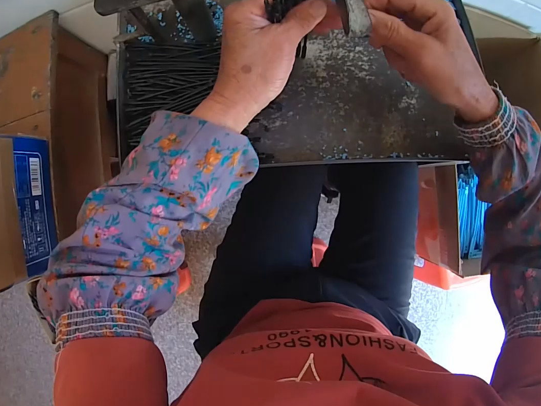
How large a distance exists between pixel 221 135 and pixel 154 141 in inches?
2.02

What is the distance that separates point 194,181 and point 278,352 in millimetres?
154

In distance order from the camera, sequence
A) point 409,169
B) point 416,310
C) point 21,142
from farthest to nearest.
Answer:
point 416,310 > point 409,169 > point 21,142

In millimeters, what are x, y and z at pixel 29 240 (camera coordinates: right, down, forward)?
(-299, 46, 307)

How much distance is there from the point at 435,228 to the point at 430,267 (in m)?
0.24

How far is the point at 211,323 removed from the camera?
0.44m

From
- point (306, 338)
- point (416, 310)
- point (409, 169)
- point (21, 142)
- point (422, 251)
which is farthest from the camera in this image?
point (416, 310)

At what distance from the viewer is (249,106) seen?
0.23 metres

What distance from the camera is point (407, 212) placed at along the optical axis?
17.29 inches

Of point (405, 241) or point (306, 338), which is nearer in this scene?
point (306, 338)

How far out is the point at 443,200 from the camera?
1.645 ft

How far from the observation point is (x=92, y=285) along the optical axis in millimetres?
201

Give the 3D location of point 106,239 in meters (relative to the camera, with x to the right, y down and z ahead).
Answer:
(-0.129, 0.029, 0.224)

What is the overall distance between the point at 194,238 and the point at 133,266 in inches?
30.13

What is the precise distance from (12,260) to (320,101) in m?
0.39

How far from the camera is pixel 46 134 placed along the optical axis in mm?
357

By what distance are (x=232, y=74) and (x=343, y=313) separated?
0.983 feet

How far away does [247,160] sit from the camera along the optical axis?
257 millimetres

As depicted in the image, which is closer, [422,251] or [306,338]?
[306,338]

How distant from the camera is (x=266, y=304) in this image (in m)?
0.40

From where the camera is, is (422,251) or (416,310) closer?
(422,251)

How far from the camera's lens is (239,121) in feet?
0.78

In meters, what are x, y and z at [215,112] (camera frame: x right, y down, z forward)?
(-0.039, -0.067, 0.224)
